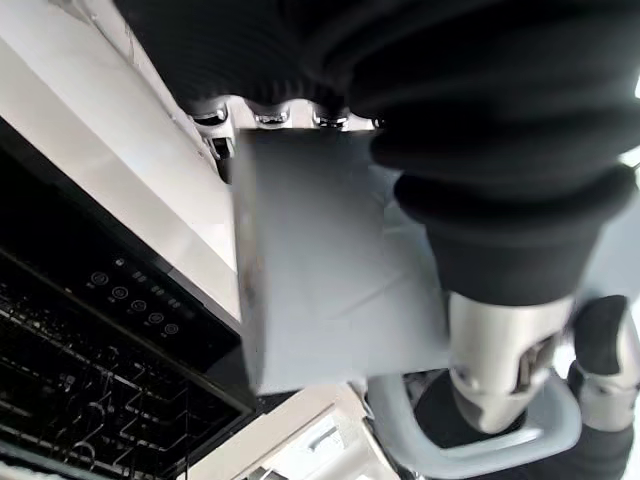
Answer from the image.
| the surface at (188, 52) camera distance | 2.8 inches |
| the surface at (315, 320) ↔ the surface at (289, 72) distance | 2.4 inches |
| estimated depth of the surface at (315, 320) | 3.3 inches |
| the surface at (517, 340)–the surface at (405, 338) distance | 1.0 inches |
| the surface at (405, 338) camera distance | 3.4 inches |
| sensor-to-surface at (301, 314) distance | 3.2 inches |
